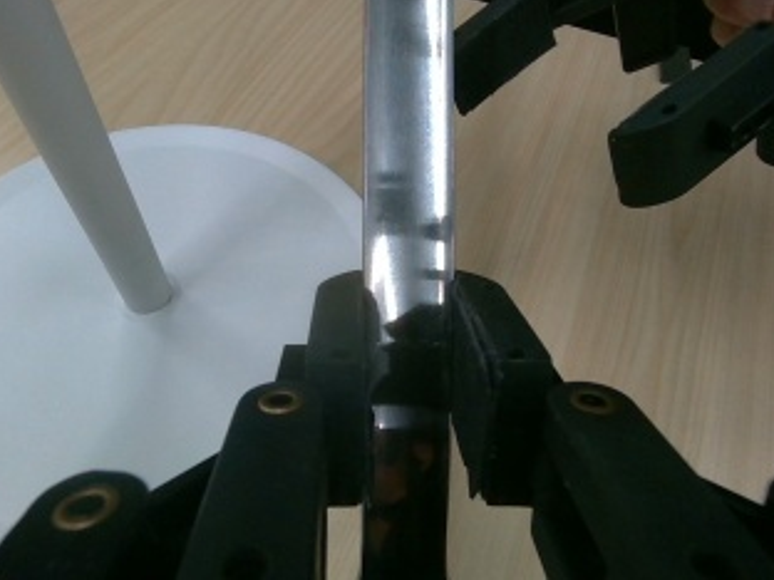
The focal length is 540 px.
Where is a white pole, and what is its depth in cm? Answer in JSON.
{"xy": [8, 16], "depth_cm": 11.6}
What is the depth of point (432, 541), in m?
0.091
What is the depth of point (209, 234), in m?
0.244
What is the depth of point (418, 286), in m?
0.089
